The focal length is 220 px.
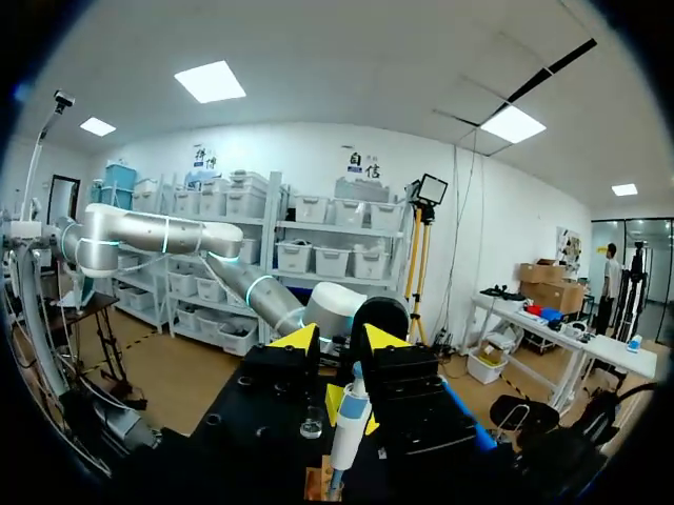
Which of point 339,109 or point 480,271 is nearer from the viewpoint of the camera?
point 339,109

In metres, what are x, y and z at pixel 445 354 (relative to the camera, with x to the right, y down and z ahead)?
(1.273, 1.319, 2.261)

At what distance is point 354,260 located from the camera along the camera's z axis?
6.076 feet

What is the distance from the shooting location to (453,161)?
7.974ft

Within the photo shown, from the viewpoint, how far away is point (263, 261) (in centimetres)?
184.1

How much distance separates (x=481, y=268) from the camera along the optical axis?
2.496m

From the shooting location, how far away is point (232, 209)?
184.2 centimetres

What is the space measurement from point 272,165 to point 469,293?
2.883 meters

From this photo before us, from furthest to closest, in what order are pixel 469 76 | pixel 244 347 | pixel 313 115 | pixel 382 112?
pixel 313 115, pixel 382 112, pixel 244 347, pixel 469 76

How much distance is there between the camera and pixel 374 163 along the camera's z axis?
238.6 cm

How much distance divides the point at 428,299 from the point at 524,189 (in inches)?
93.05

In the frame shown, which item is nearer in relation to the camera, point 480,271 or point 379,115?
point 379,115

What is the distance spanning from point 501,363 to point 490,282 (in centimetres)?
125.5

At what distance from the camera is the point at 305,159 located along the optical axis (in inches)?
92.55

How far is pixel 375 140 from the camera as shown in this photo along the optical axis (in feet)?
7.804

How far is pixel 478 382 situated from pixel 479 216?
2.008 meters

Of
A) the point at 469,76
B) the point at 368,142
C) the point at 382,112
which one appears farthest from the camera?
the point at 368,142

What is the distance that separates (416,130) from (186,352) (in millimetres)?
3509

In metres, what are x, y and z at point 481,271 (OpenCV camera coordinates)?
(1.847, 0.344, 2.497)

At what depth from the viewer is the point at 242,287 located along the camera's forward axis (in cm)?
50.8

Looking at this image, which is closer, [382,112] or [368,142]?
[382,112]

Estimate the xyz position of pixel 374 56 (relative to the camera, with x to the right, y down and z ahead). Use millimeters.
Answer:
(246, -1417, 1197)

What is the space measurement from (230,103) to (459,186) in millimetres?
2894
